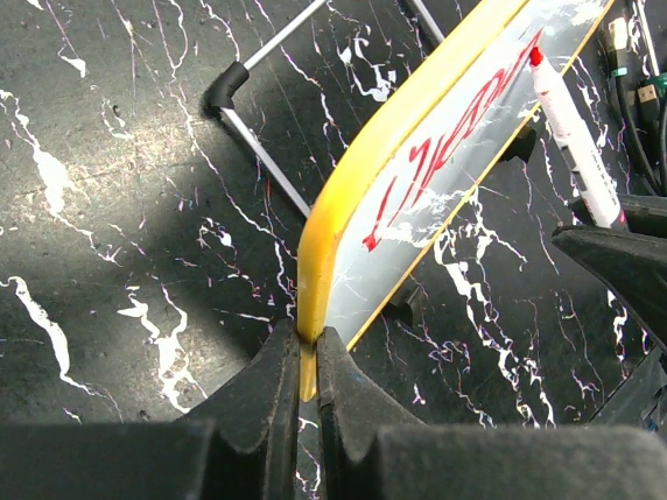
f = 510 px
Q: Would 'it's to the left of the thin metal rod at pixel (232, 118)' be a correct hint for locating the marker at pixel (569, 129) in this photo?
A: no
Q: Does the thin metal rod at pixel (232, 118) miss out on being the more distant of it and the marker at pixel (569, 129) from the lens?
A: no
Q: In a depth map where nearer surfaces are rendered brighter, which of the marker at pixel (569, 129) or the thin metal rod at pixel (232, 118) would appear brighter?
A: the marker
Q: If the thin metal rod at pixel (232, 118) and the marker at pixel (569, 129) swapped places, would the thin metal rod at pixel (232, 118) end up farther right in the picture?
A: yes
